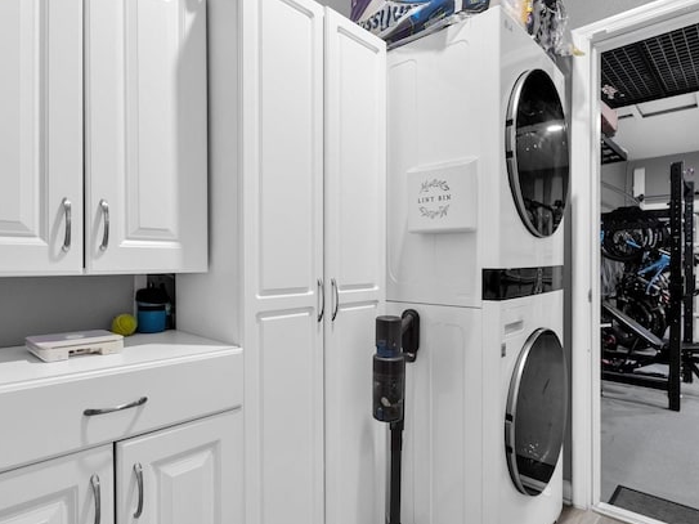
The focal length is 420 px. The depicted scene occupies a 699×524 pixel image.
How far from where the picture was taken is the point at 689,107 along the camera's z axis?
4.36 m

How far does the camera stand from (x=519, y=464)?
150 cm

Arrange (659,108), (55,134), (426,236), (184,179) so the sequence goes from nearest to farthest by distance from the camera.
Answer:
(55,134)
(184,179)
(426,236)
(659,108)

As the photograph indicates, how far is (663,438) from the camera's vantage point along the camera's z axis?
2.82m

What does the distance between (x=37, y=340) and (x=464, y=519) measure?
146 centimetres

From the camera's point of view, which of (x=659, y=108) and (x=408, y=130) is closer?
(x=408, y=130)

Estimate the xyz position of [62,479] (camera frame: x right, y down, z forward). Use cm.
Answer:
(-63, 47, 93)

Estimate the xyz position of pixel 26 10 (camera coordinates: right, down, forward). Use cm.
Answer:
(-76, -59, 100)

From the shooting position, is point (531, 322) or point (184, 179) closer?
point (184, 179)

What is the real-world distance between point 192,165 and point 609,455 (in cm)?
292

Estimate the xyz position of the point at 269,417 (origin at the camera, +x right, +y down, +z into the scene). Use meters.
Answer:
(-0.24, 0.47, 1.28)

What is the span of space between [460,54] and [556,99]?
572mm

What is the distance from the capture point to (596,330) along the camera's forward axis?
2071 millimetres

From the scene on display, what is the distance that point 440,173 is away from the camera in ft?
4.87

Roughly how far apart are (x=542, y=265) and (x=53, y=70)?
5.65 feet

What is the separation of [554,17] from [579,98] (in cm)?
41

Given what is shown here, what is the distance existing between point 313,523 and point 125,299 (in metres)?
0.99

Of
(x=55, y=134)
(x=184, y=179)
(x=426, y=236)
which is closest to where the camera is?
(x=55, y=134)

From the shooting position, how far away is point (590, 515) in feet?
6.50

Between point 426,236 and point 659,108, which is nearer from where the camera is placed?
point 426,236

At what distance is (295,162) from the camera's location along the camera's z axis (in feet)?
4.45

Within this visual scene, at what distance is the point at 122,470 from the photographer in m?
1.01

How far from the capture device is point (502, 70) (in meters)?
1.39
